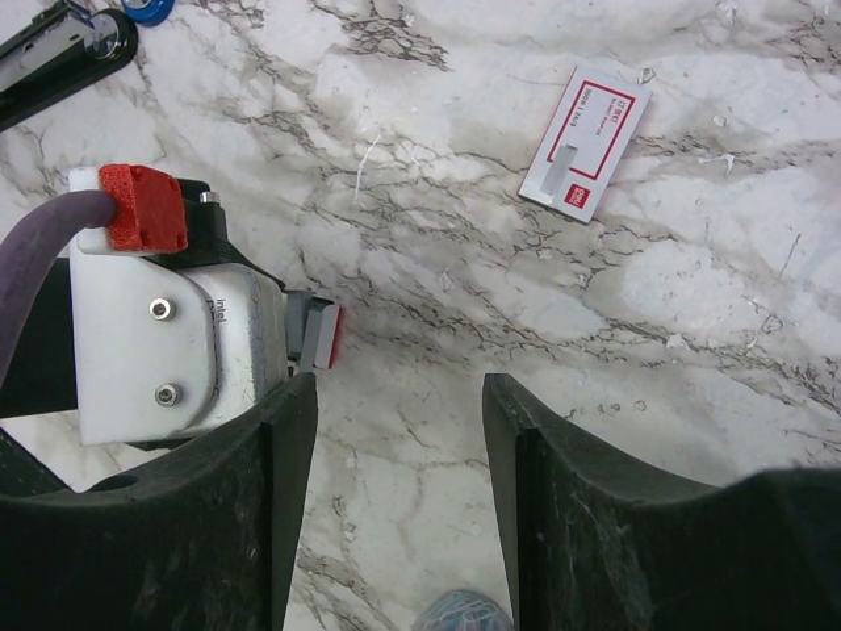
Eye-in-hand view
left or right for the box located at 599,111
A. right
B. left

A. right

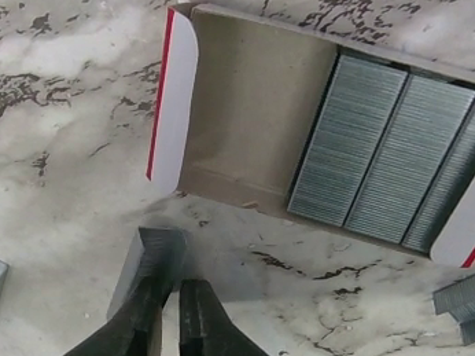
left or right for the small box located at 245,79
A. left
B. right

B. right

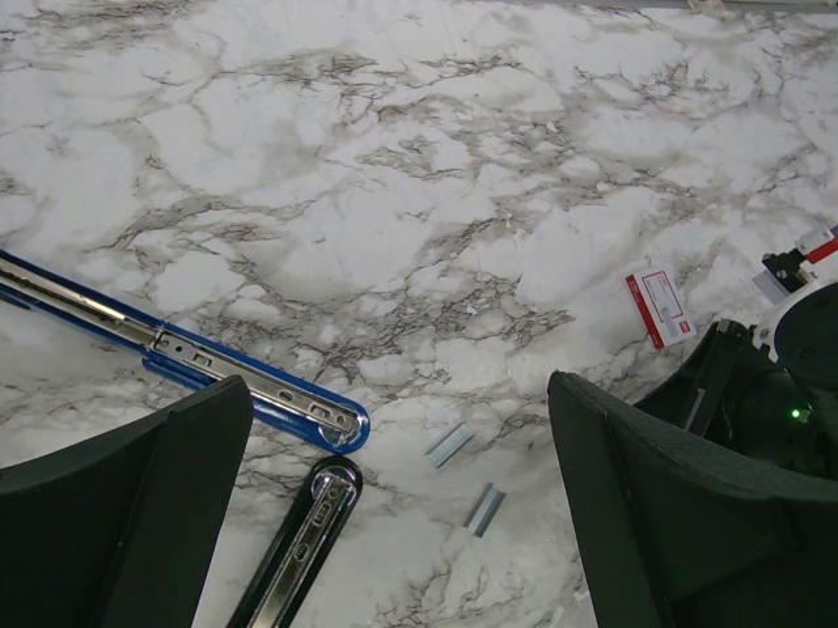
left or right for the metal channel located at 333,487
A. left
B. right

A. left

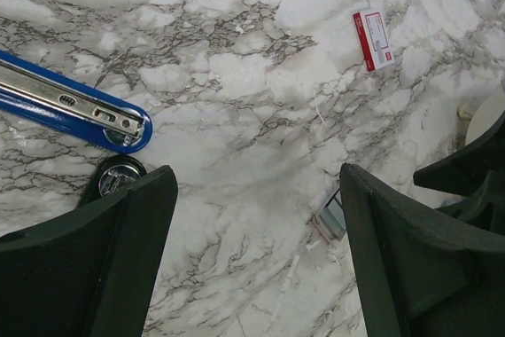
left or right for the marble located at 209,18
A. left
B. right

A. left

